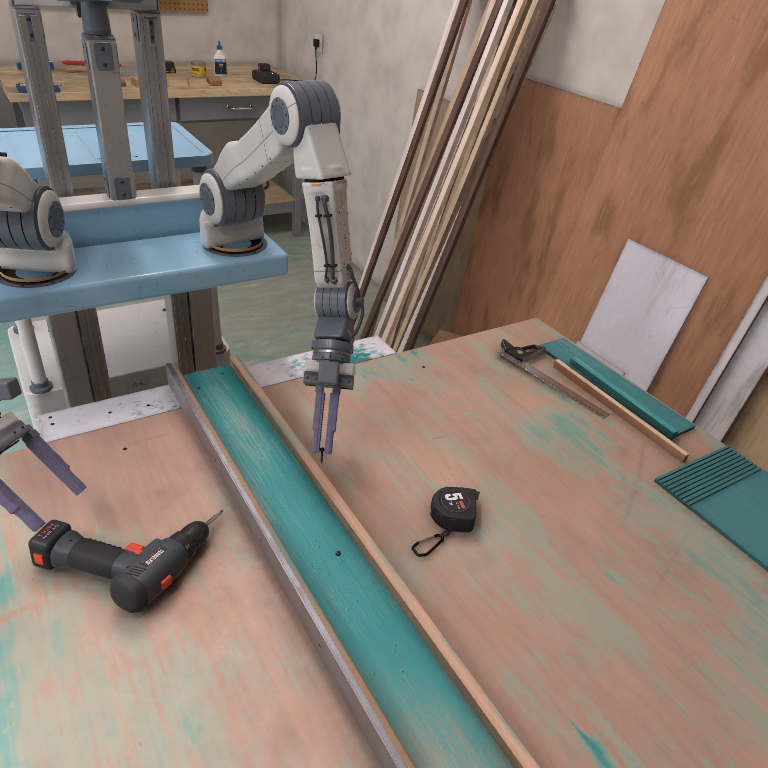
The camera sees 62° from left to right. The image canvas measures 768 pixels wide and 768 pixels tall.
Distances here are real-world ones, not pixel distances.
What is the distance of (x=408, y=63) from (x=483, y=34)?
67.5 cm

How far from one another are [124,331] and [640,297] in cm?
148.4

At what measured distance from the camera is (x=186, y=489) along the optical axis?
1083 mm

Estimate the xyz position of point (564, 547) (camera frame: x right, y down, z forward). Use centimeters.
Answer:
(29.8, 26.9, 105.4)

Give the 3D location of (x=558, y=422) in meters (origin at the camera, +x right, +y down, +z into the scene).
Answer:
(0.364, 0.080, 1.334)

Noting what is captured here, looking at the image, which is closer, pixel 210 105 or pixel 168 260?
pixel 168 260

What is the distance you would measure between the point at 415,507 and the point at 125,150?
33.59 inches

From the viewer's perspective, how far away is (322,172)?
953 mm

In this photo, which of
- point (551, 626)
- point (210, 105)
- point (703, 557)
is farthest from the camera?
point (210, 105)

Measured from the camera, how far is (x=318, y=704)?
0.804 meters

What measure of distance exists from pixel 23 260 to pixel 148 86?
0.407 m

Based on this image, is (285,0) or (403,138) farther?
(285,0)

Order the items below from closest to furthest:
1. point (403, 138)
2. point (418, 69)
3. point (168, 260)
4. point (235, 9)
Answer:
point (168, 260), point (418, 69), point (403, 138), point (235, 9)

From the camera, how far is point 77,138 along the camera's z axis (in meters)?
1.496

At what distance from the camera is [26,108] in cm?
291.0

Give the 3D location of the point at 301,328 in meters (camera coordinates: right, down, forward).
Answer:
(-0.401, -0.270, 3.106)

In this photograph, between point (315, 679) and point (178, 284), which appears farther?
point (178, 284)

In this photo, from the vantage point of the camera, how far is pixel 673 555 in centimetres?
106.2

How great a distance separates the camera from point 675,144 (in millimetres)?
1754

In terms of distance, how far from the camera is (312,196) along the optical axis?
980 mm

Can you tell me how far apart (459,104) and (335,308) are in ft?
5.373

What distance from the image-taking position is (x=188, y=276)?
47.66 inches

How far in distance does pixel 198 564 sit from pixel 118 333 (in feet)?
3.400
